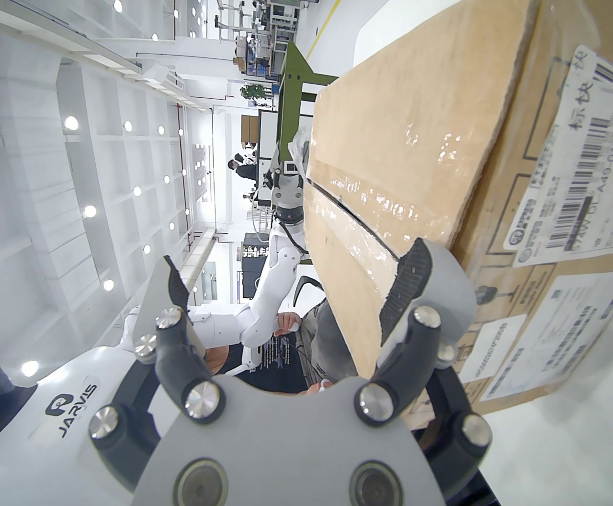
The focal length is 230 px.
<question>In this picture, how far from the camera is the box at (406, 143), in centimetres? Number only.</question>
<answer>11.9</answer>
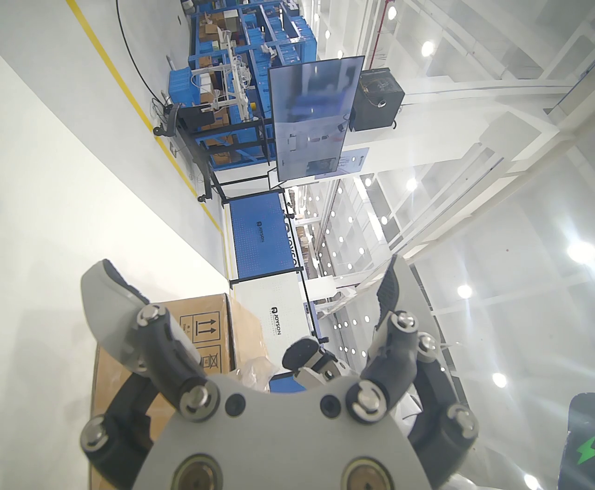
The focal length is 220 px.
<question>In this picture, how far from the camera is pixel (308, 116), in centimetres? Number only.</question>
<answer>219.1</answer>
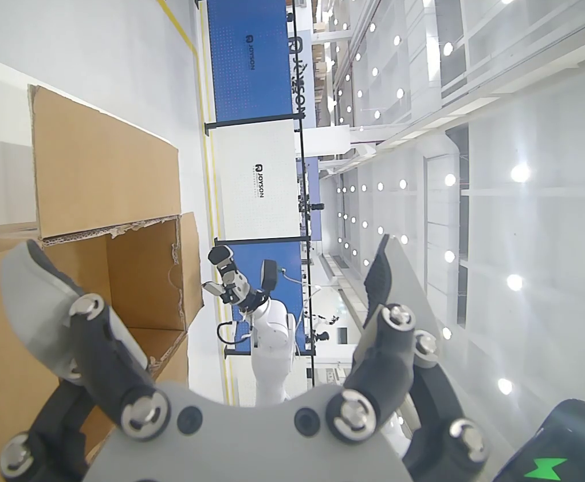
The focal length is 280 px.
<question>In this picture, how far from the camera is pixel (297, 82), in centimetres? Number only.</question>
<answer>289.3</answer>
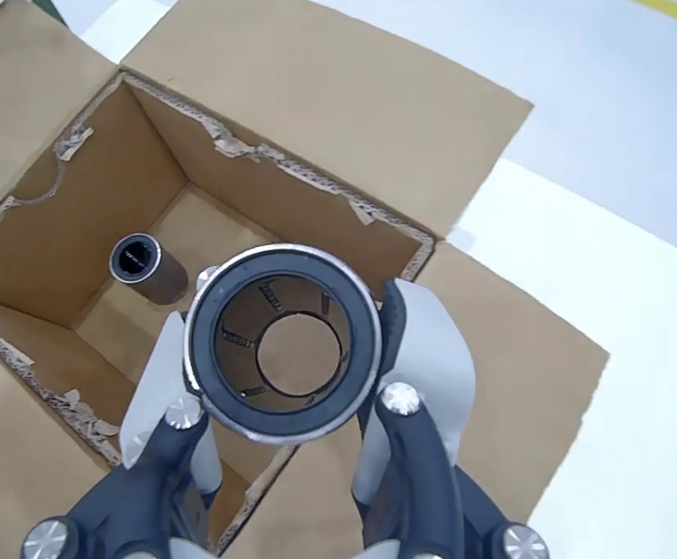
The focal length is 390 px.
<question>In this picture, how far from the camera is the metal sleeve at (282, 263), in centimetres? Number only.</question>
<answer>10.2</answer>
